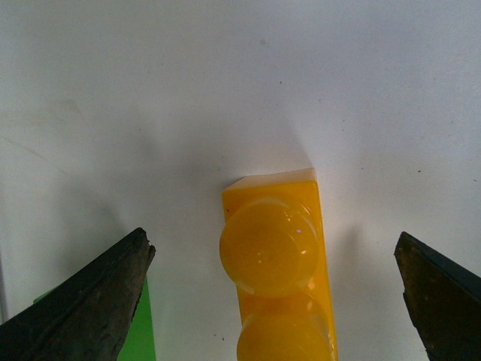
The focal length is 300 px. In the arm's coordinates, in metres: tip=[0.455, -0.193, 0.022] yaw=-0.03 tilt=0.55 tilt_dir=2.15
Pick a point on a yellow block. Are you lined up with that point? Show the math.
Yellow block: pixel (271, 247)
Where the gripper would land: (270, 239)
Gap right in the picture ~ 0.006 m
Gap up in the picture ~ 0.004 m
Picture right, in the arm's axes = (cos(yaw), sin(yaw)) = (cos(-0.03), sin(-0.03)) = (1.000, -0.030)
Picture up, in the arm's axes = (-sin(yaw), cos(yaw)) = (0.030, 1.000)
Move = gap right * picture right + gap up * picture up = 0.006 * (1.000, -0.030) + 0.004 * (0.030, 1.000) = (0.006, 0.004) m
New position = tip + move = (0.455, -0.193) + (0.006, 0.004) = (0.461, -0.189) m
Distance to move = sqrt(0.006**2 + 0.004**2) = 0.007 m
Lined up (within 0.02 m)? 0.007 < 0.02, so yes
